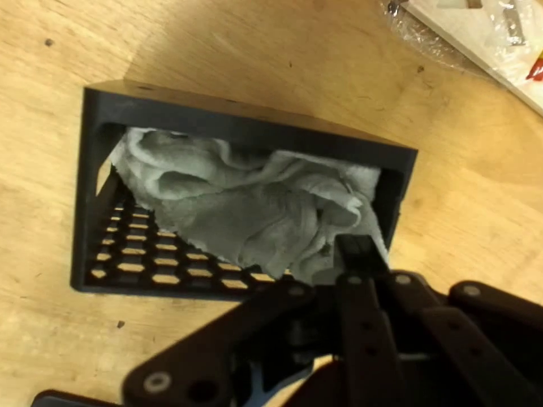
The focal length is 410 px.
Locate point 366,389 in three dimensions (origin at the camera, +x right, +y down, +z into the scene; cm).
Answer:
(1.7, 3.4, 7.4)

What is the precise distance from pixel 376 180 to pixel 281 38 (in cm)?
14.1

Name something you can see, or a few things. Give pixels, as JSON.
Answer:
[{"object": "grey-white towel", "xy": [250, 203]}]

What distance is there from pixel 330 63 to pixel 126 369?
0.28 metres

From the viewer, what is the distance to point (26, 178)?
0.884 ft

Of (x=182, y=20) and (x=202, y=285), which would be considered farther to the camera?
(x=182, y=20)

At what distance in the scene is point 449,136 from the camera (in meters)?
0.33

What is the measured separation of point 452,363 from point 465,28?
274 mm

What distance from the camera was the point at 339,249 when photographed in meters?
0.15

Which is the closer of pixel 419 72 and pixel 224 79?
pixel 224 79

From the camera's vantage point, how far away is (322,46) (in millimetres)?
286

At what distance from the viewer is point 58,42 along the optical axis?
0.25 m

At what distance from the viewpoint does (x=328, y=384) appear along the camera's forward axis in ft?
0.28

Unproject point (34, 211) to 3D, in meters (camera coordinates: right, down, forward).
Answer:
(-0.156, 0.005, 0.276)

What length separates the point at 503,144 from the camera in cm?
34.5

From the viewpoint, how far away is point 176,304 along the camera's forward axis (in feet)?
1.05

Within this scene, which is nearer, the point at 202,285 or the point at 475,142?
the point at 202,285

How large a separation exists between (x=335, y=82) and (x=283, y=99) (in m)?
0.04
